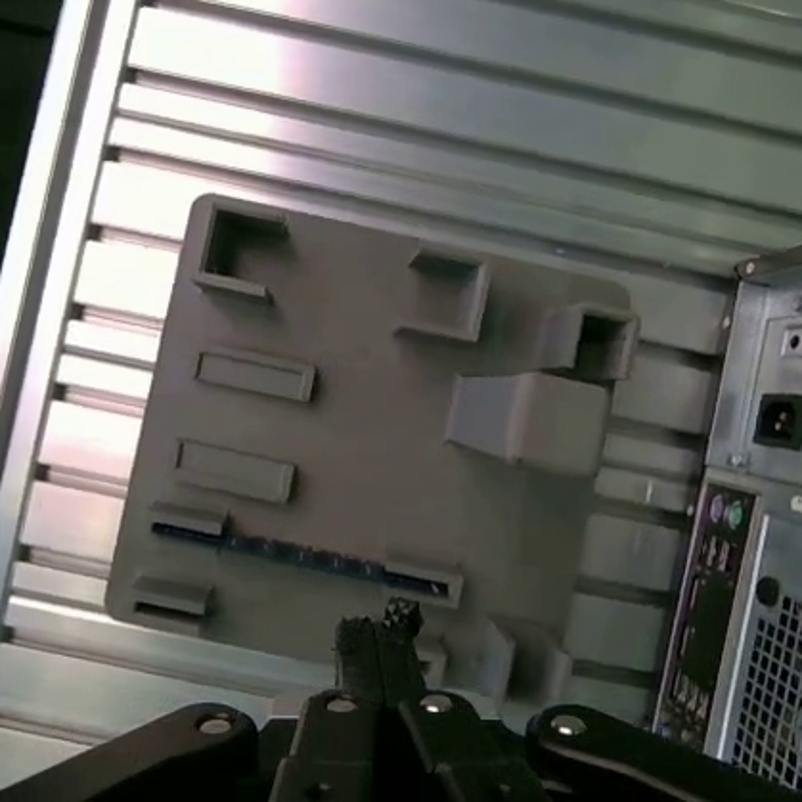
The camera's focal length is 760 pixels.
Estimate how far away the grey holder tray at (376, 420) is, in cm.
36.4
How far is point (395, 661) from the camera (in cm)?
14.1
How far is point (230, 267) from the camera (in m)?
0.364
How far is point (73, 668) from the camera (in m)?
0.363
